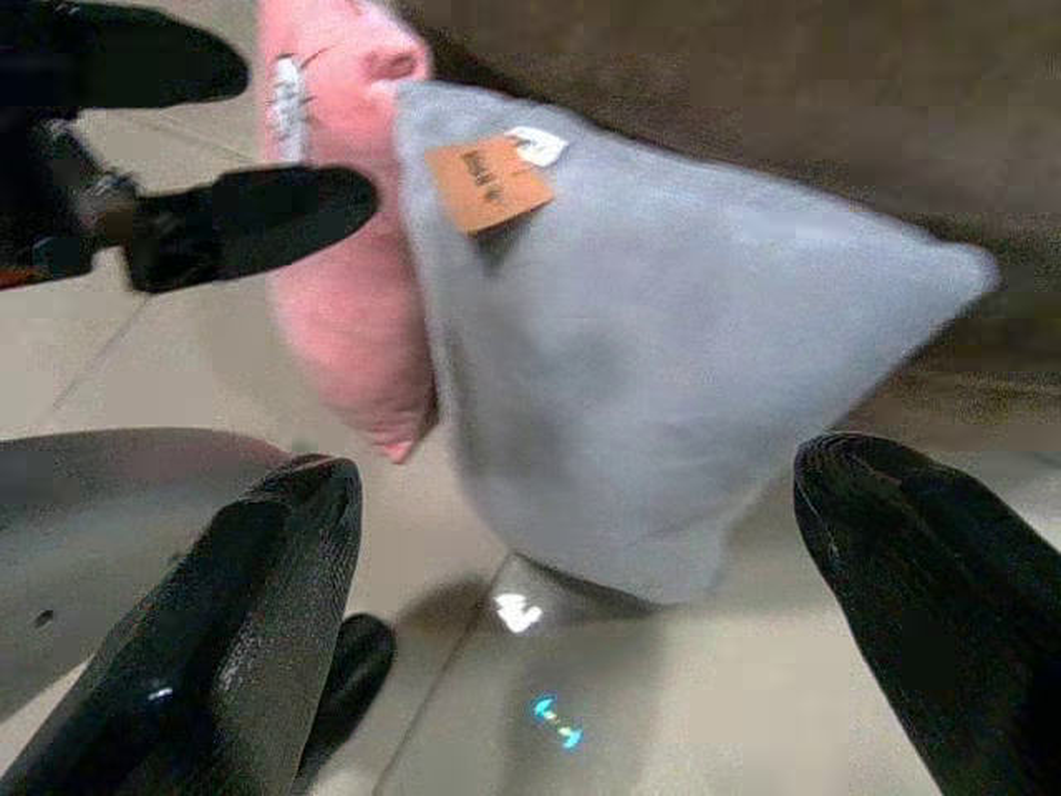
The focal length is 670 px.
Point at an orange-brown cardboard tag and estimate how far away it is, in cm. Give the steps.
Pixel: (488, 186)
Endpoints: (441, 196), (527, 162)
Size in pixels = sqrt((527 - 441)^2 + (196 - 162)^2) = 92 px
Physical size ≈ 4.3 cm
Depth = focal length * physical size / size in pixels = 670 * 4.3 / 92 = 31.3 cm
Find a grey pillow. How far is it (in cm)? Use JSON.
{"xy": [642, 344], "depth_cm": 29.8}
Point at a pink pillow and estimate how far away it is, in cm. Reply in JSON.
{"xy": [334, 57], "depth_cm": 44.5}
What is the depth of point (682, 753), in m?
0.540
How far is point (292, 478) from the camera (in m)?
0.088
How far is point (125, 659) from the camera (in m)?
0.059
